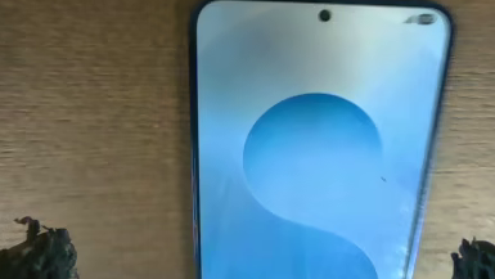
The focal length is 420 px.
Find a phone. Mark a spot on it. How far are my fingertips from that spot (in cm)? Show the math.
Where the fingertips would meet: pixel (268, 260), depth: about 9.5 cm
Phone: pixel (319, 68), depth: about 12.3 cm
Ahead = object depth - fingertip depth = 12.3 - 9.5 = 2.8 cm
Right of the fingertips: about 1.5 cm
Down from the fingertips: about -4.6 cm
Straight-line distance = sqrt(ahead^2 + right^2 + down^2) = sqrt(2.8^2 + 1.5^2 + (-4.6)^2) = 5.6 cm
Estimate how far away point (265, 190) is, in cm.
13.5
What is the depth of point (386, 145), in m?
0.131
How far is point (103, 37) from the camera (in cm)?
12.6
